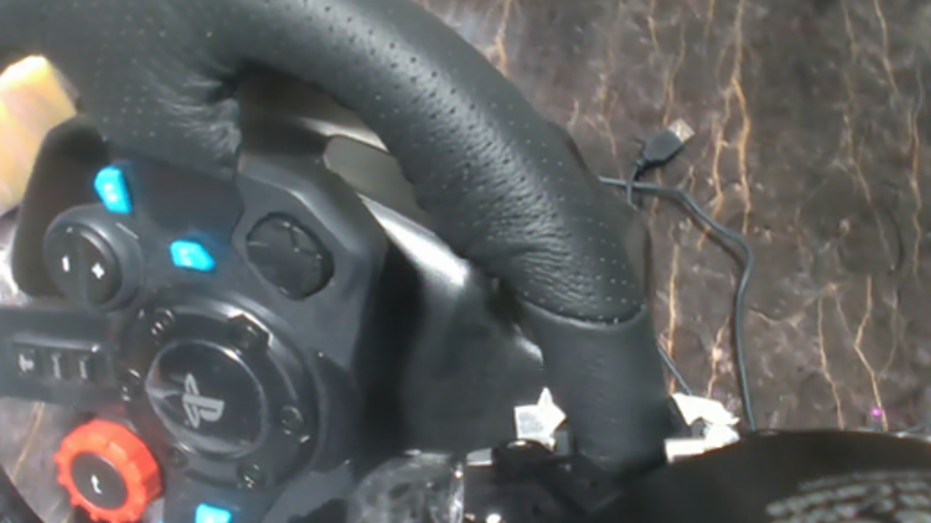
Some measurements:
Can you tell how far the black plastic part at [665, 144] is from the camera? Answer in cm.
48.4 centimetres
